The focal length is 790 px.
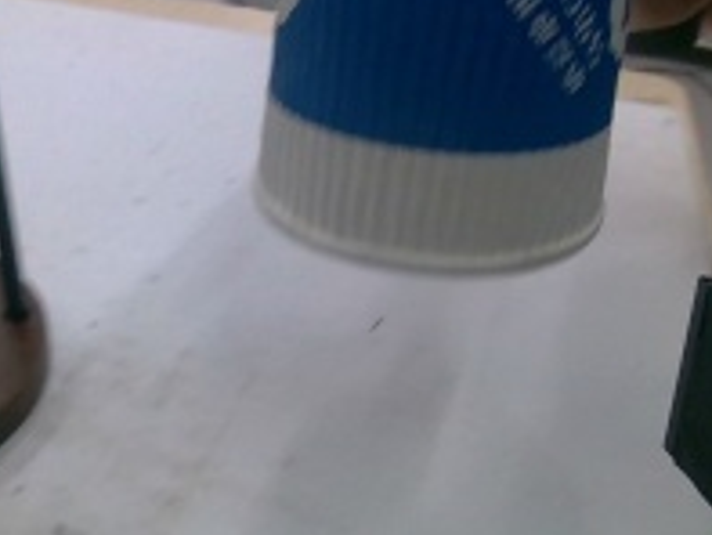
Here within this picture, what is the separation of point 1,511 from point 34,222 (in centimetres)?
14.1

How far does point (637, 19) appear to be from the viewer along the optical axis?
9.10 inches

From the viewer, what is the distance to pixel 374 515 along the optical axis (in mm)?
199

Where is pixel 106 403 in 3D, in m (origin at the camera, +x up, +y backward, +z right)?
(-0.039, -0.218, -0.072)

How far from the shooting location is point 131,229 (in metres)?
0.297

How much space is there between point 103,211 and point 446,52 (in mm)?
205

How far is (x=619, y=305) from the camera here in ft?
0.968

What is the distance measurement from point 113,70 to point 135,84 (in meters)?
0.024

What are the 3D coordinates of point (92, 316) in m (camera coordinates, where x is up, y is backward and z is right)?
(-0.016, -0.250, -0.087)

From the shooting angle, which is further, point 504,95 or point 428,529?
point 428,529

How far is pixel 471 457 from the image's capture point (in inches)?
8.71

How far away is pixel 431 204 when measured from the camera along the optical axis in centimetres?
14.8

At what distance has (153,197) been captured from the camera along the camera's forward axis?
32.0 cm

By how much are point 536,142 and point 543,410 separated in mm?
118

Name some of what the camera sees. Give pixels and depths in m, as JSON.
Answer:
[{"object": "cup", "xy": [442, 63], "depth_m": 0.139}]

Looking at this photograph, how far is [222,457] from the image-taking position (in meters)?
0.208

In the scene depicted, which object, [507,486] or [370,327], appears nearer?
[507,486]

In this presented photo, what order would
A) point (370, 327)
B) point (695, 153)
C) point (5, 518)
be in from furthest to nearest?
point (695, 153), point (370, 327), point (5, 518)
